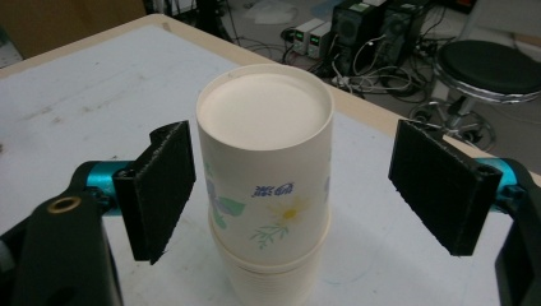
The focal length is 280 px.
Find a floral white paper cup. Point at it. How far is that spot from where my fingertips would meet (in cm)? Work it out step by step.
Where the fingertips would meet: pixel (292, 168), depth ≈ 11.2 cm
Floral white paper cup: pixel (266, 105), depth ≈ 11.4 cm
Forward = object depth - fingertip depth = 11.4 - 11.2 = 0.2 cm
Right of the fingertips ≈ -1.1 cm
Down from the fingertips ≈ -2.6 cm
Distance = √(forward² + right² + down²) = √(0.2² + (-1.1)² + (-2.6)²) = 2.8 cm
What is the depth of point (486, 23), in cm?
137.2
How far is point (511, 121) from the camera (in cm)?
136.0
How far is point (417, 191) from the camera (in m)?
0.094
